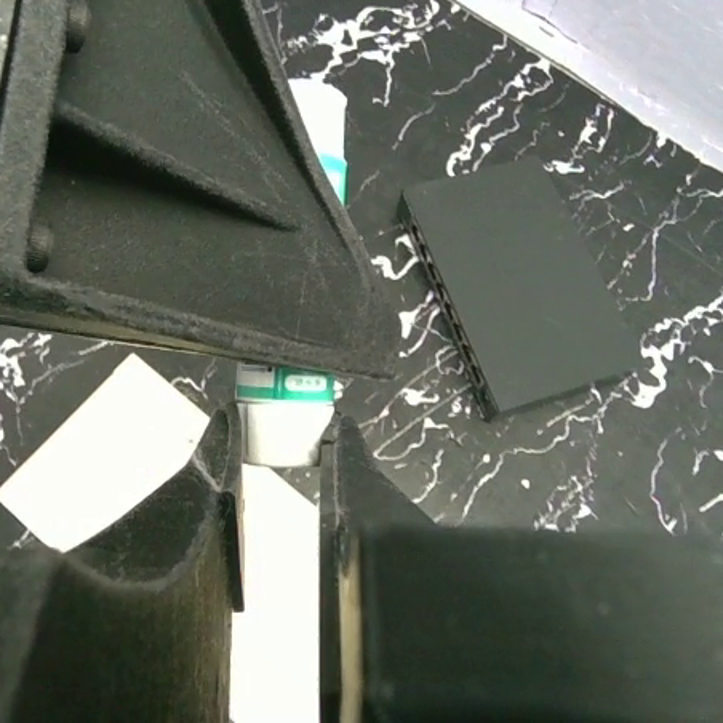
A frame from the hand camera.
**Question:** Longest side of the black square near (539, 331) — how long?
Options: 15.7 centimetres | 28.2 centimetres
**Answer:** 15.7 centimetres

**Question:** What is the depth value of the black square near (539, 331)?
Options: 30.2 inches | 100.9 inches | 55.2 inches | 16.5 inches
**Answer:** 16.5 inches

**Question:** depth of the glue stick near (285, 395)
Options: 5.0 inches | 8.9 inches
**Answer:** 5.0 inches

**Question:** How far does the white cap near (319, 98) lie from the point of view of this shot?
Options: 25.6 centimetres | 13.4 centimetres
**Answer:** 13.4 centimetres

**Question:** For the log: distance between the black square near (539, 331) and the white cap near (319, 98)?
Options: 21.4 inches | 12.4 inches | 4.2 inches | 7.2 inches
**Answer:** 12.4 inches

